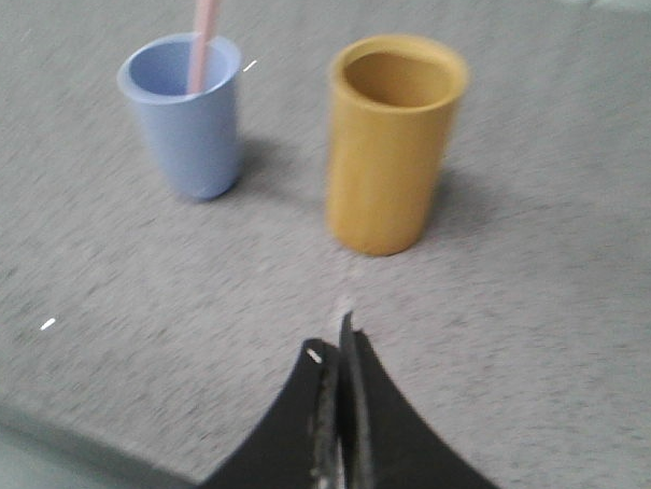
Input: depth from camera for pixel (274, 318)
(Unit: cm)
Output: 36.5 centimetres
Input: Which is the far one, pixel (101, 32) or pixel (179, 283)?
Output: pixel (101, 32)
Input: does pixel (325, 389) exceed 4 centimetres in distance from the camera
Output: yes
Input: How much distance separates the camera from pixel (602, 390), in cm?
Output: 33.3 centimetres
Input: How far is pixel (279, 401) located from pixel (325, 389), in cm?
Output: 0.8 centimetres
Input: What's the camera depth reading for pixel (279, 401), in cm?
Output: 8.7 centimetres
Input: I want to know how far pixel (314, 316) is from the camera. (Unit: cm)
Output: 36.7 centimetres
